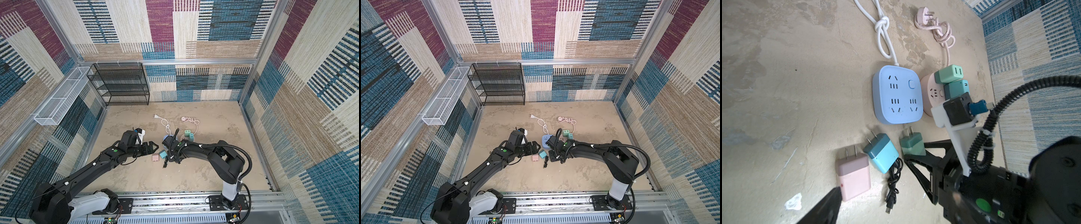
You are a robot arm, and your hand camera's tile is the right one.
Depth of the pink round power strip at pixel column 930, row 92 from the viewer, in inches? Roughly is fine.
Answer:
11
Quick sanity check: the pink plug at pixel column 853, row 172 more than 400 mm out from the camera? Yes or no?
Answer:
No
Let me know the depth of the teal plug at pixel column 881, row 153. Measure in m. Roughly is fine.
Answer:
0.19
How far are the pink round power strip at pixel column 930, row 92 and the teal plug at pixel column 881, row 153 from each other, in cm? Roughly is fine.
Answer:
16
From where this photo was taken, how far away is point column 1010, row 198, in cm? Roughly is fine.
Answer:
13
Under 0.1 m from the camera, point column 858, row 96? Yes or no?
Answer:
No
